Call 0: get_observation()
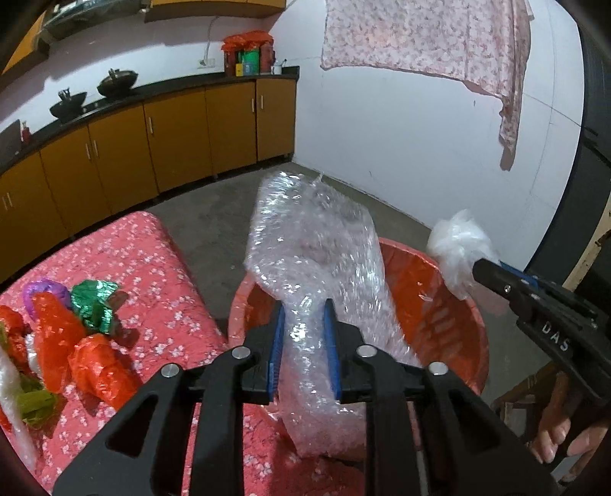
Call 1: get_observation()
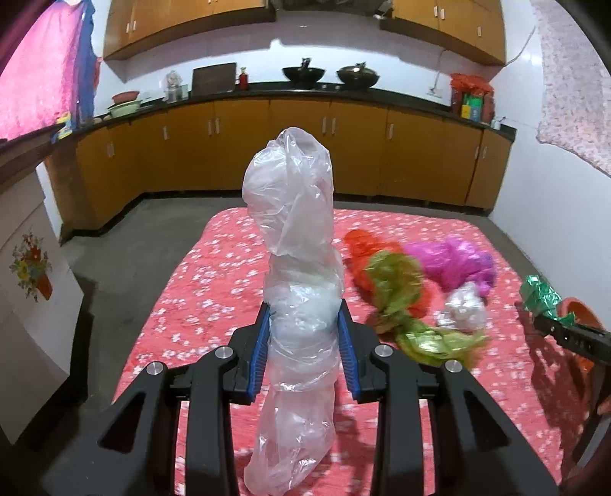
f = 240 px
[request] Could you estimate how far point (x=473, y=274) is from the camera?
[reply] 8.7 in
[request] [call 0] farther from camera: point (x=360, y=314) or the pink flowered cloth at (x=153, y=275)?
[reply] the pink flowered cloth at (x=153, y=275)
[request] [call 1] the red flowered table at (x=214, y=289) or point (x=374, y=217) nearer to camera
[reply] the red flowered table at (x=214, y=289)
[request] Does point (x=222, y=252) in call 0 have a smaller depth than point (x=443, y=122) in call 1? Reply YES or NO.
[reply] YES
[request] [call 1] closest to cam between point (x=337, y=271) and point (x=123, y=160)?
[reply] point (x=337, y=271)
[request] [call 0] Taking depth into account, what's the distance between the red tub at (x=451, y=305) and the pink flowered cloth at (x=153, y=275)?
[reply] 14.9 in
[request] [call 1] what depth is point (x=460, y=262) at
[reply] 9.1 in
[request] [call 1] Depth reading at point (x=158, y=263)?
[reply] 41.3 in
